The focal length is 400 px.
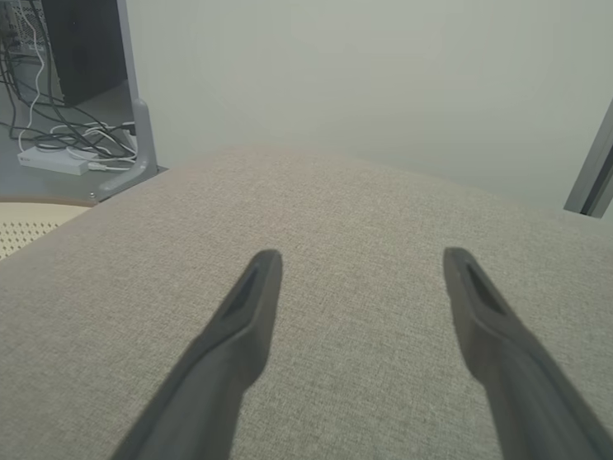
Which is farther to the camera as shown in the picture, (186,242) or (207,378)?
(186,242)

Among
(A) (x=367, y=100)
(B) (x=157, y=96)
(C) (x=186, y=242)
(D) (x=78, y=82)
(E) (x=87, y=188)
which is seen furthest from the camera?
(D) (x=78, y=82)

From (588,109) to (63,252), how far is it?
693 mm

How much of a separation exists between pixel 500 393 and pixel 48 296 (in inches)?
11.28

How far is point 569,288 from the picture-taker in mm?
280

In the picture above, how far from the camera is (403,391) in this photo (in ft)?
0.689

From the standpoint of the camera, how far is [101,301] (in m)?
0.271

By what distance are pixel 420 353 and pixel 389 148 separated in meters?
0.575

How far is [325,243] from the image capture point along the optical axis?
32.1 cm

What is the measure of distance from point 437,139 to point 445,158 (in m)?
0.039

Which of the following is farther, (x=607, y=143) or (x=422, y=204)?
(x=607, y=143)

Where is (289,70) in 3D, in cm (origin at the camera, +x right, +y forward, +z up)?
(-2.9, 76.8, 29.7)

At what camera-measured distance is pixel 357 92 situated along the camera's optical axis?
0.729m

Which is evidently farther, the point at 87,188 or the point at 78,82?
the point at 78,82

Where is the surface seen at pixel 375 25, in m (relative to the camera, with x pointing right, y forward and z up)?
(0.115, 0.662, 0.341)

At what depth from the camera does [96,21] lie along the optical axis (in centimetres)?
168.1

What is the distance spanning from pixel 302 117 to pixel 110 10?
136.6 centimetres

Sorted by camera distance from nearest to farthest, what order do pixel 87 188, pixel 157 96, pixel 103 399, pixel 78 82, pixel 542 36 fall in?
pixel 103 399
pixel 542 36
pixel 157 96
pixel 87 188
pixel 78 82

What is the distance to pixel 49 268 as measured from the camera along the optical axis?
0.300 m

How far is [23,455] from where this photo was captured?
0.195 m

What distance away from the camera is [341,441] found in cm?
19.1

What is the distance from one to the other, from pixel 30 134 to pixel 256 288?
1.597 metres

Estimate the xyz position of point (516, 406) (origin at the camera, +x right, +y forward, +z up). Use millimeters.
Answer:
(34, 60, -29)
